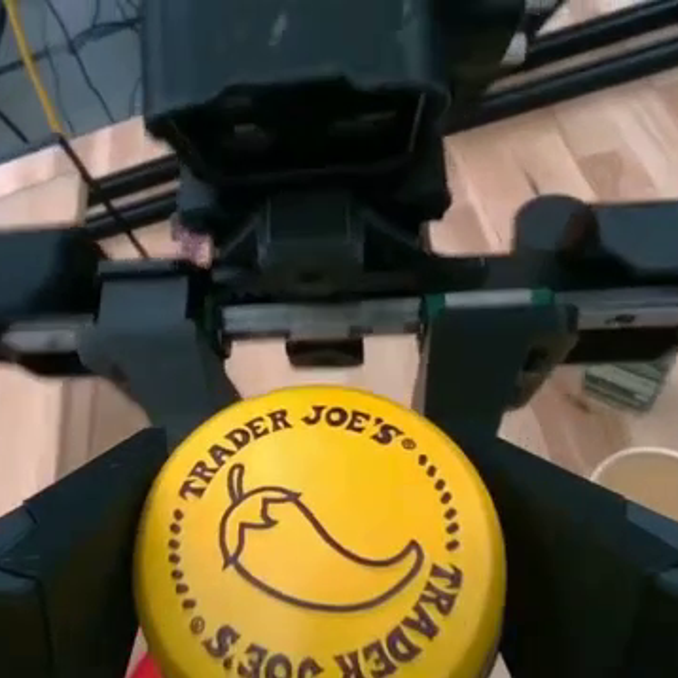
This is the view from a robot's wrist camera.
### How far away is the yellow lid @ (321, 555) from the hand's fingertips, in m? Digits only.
0.03

